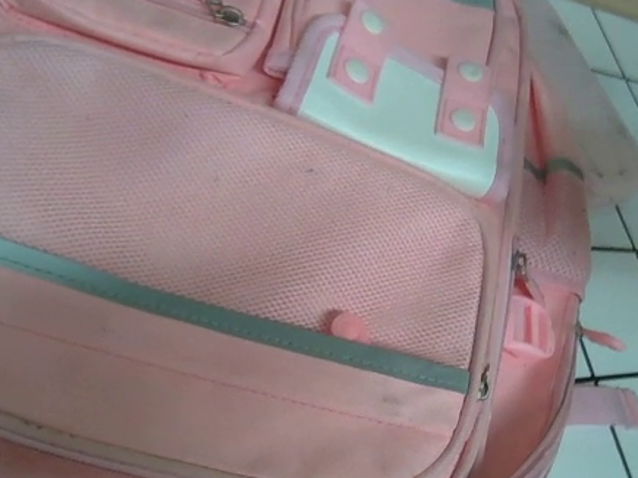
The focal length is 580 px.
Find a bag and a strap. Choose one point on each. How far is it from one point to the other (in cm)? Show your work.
Bag: at (226, 232), depth ≈ 22.0 cm
Strap: at (594, 405), depth ≈ 36.8 cm
Gap in the image plane ≈ 22.7 cm
Depth gap = 36.8 - 22.0 = 14.8 cm
Straight-line distance = √(gap in the image plane² + depth gap²) = √(22.7² + 14.8²) = 27.1 cm
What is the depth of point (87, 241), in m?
0.198
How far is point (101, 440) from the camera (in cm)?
18.7
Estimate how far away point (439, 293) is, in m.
0.240
